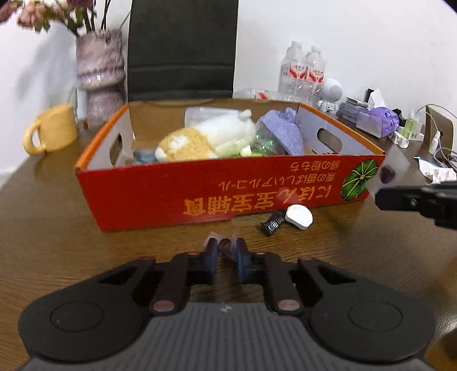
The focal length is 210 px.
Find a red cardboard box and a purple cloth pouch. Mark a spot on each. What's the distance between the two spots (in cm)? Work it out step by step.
Red cardboard box: at (172, 193), depth ~ 17.0 cm
Purple cloth pouch: at (280, 123), depth ~ 28.7 cm
Gap in the image plane ~ 15.6 cm
Depth gap = 28.7 - 17.0 = 11.7 cm
Distance = sqrt(gap in the image plane**2 + depth gap**2) = sqrt(15.6**2 + 11.7**2) = 19.5 cm
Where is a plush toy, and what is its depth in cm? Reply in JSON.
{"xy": [227, 135], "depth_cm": 23.2}
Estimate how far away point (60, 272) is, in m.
0.136
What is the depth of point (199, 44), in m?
0.400
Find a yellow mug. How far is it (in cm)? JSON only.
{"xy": [54, 125], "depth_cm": 30.5}
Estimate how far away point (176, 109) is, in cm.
33.9
